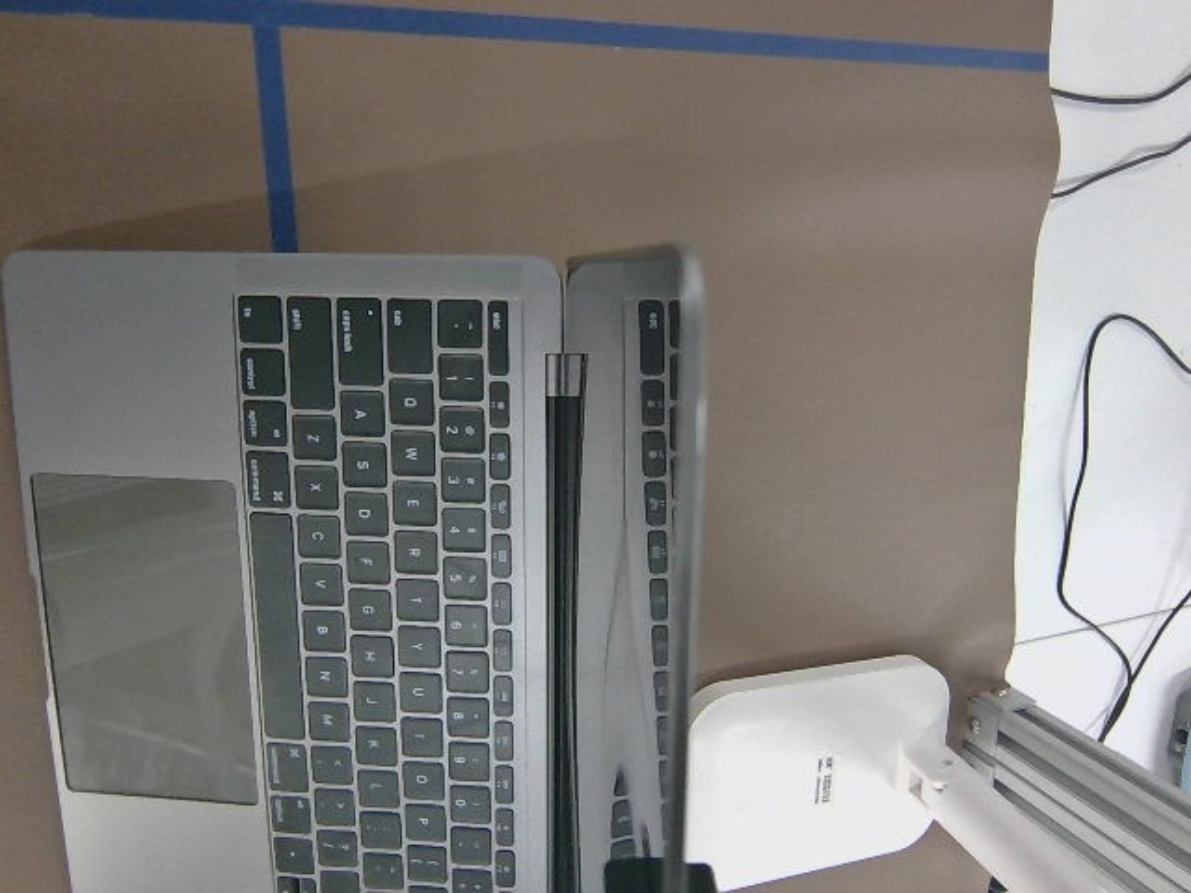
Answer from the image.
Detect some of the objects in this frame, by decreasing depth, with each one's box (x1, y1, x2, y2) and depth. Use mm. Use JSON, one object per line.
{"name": "white lamp base", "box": [687, 657, 949, 889], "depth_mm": 468}
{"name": "silver laptop", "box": [4, 247, 703, 893], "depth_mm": 351}

